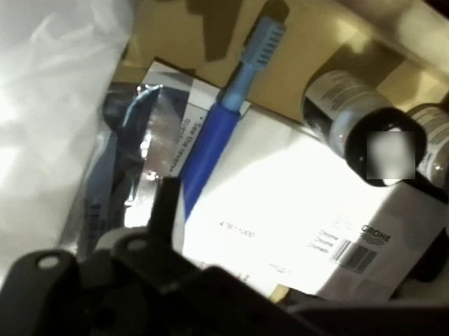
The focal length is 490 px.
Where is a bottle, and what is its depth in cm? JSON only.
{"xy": [352, 117], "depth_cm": 19.1}
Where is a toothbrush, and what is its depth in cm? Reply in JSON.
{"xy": [223, 116], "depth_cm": 20.1}
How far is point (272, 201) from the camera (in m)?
0.241
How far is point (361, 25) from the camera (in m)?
0.158
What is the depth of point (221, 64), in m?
0.201
